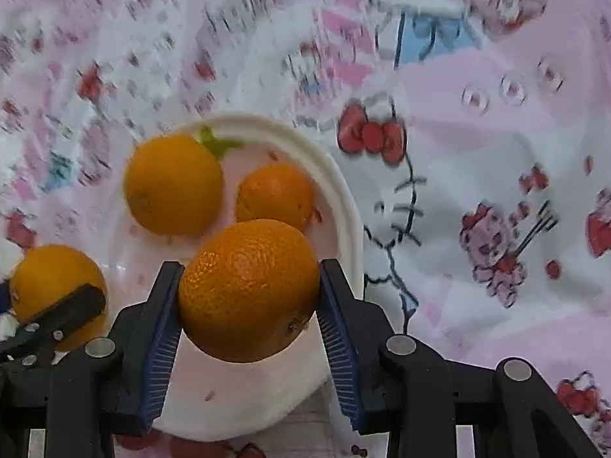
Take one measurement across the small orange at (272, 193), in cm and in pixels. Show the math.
Real size ~ 4.0 cm
Endpoints: (238, 188), (313, 199)
Apparent size = sqrt((313 - 238)**2 + (199 - 188)**2) = 76 px
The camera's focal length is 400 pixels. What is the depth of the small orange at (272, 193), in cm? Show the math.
Distance from the camera = focal length * real size / apparent size = 400 * 4.0 / 76 = 21.1 cm
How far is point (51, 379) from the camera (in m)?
0.064
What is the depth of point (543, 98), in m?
0.156
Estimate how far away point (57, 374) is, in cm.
6.6
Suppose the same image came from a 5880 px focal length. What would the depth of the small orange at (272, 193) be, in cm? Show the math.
Distance from the camera = focal length * real size / apparent size = 5880 * 4.0 / 76 = 309.5 cm
